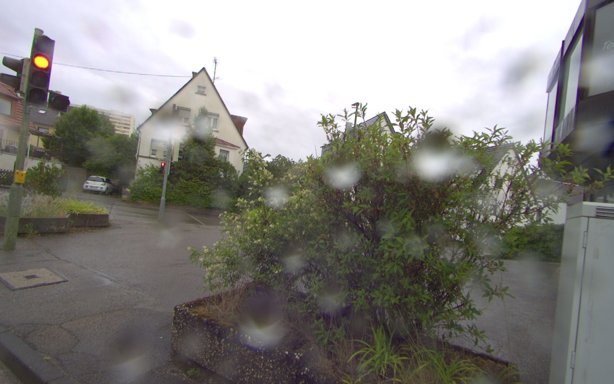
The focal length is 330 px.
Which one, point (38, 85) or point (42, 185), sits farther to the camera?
point (42, 185)

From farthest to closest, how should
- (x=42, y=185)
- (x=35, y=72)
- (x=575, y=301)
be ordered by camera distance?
1. (x=42, y=185)
2. (x=575, y=301)
3. (x=35, y=72)

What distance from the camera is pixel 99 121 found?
125ft

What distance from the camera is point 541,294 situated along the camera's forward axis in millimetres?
6272

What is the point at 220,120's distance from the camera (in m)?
28.0

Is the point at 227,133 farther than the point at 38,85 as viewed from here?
Yes

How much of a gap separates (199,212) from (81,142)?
21.9 meters

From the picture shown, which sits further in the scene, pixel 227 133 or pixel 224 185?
pixel 227 133

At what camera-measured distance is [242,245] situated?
8.63 metres

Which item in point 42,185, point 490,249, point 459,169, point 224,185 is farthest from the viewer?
point 224,185

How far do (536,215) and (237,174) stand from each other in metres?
27.2

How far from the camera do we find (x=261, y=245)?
888cm

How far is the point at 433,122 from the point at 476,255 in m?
0.88

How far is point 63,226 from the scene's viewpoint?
699cm

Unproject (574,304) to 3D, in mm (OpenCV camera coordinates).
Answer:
(4745, 1927, 5856)

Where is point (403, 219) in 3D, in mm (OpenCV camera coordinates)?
(594, 162, 2044)

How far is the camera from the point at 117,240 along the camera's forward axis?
7.29 meters

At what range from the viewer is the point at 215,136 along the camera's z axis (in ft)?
91.4

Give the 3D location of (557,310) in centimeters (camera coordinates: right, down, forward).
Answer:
(405, 184, 533)

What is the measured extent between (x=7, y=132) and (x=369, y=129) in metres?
36.1

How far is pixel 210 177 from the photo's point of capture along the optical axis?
82.7 feet

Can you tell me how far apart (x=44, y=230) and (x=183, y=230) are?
3.95 meters

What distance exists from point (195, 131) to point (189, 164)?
2.46 metres
